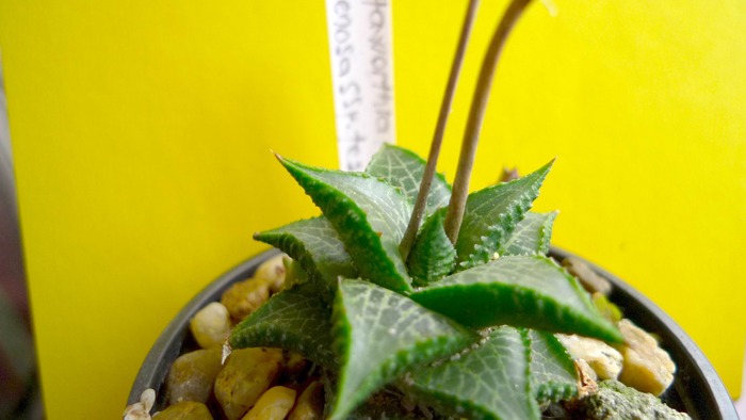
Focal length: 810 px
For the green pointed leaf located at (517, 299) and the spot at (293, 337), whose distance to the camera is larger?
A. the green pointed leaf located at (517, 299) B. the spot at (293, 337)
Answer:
B. the spot at (293, 337)
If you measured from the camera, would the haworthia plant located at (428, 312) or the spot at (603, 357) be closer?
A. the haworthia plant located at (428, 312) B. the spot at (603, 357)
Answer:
A. the haworthia plant located at (428, 312)
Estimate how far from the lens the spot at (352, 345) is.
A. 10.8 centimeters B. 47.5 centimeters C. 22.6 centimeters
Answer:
A. 10.8 centimeters
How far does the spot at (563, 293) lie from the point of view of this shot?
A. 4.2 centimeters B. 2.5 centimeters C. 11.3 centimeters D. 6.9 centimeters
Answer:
C. 11.3 centimeters
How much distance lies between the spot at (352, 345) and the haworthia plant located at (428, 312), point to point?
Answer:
1.7 centimeters.
